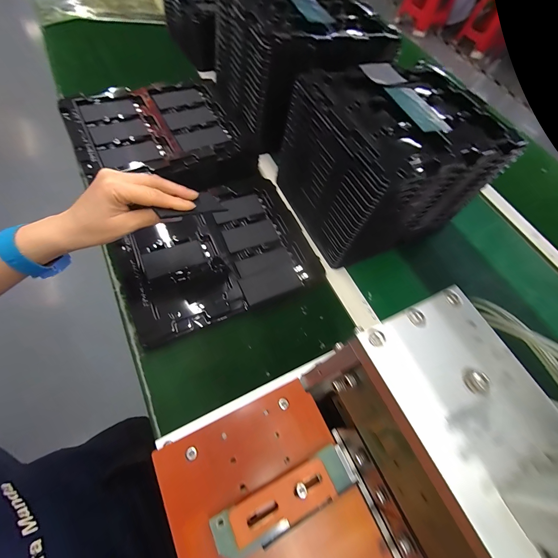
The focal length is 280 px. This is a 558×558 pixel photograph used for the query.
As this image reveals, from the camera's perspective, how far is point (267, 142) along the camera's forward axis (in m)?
0.546

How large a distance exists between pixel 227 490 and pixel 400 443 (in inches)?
5.69

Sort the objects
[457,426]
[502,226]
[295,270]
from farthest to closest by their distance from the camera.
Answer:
[502,226] → [295,270] → [457,426]

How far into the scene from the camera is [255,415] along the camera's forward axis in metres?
0.248

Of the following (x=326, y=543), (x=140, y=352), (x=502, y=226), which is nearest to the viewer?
(x=326, y=543)

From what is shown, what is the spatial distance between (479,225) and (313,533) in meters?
0.626

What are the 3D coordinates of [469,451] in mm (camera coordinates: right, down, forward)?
(89, 80, 129)

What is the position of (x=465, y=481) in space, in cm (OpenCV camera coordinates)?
(8.5, 9.2, 12.6)

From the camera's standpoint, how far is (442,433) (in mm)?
133

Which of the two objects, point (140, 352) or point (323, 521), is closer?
point (323, 521)

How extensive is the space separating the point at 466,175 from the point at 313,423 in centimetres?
37.4

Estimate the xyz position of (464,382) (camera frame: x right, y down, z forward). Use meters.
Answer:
(0.097, 0.055, 0.146)

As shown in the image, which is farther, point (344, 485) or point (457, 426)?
point (344, 485)

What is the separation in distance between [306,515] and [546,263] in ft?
2.044

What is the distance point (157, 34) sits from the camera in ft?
2.405

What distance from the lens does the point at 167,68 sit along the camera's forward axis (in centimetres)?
76.2

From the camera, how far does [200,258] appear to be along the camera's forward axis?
0.410m

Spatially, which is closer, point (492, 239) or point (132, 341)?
point (132, 341)

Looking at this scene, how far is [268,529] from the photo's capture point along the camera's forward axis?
201mm

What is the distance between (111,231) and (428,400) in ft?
1.035

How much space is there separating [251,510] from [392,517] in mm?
103

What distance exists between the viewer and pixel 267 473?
0.741 ft

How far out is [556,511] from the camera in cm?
10.3
